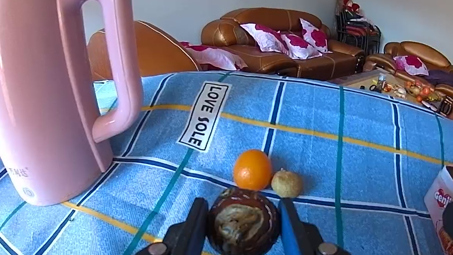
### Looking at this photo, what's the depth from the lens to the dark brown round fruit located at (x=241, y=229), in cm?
10.1

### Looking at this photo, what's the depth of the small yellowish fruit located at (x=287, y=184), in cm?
20.6

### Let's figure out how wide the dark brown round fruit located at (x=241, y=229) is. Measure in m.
0.035

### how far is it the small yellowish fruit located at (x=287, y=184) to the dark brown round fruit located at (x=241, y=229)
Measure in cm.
11.3

